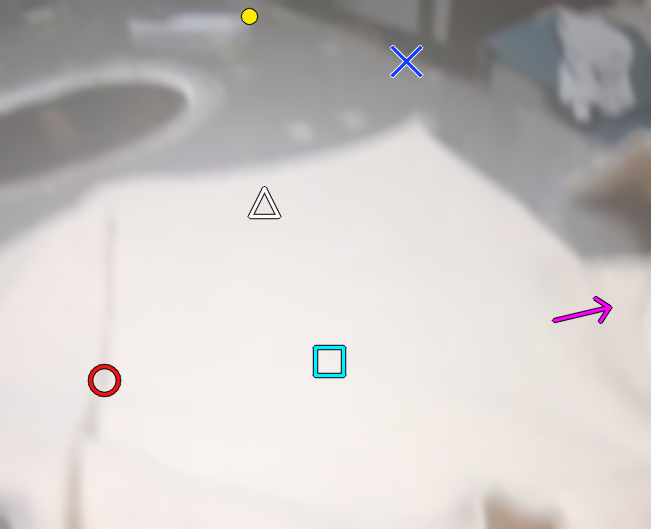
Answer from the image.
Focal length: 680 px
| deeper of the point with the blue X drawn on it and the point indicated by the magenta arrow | the point with the blue X drawn on it |
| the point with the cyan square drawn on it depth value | 0.268 meters |
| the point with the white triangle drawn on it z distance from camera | 0.378 meters |
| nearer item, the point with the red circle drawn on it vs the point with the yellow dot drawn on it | the point with the red circle drawn on it |
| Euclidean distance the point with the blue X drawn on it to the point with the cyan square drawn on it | 0.464 meters |
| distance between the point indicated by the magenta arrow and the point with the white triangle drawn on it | 0.193 meters |
